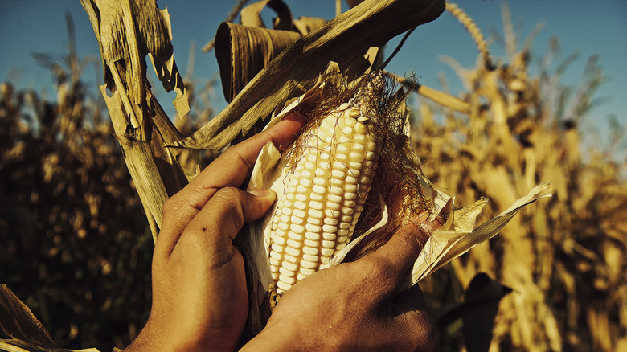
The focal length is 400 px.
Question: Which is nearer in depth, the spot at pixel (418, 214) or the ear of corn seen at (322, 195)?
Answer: the ear of corn seen at (322, 195)

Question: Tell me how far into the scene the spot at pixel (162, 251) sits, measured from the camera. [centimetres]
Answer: approx. 22.4 centimetres

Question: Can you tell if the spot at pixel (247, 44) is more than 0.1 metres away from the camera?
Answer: yes

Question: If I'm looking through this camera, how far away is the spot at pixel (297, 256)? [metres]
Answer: approx. 0.244 metres

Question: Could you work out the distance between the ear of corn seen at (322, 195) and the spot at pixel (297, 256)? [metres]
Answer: approx. 0.041 metres

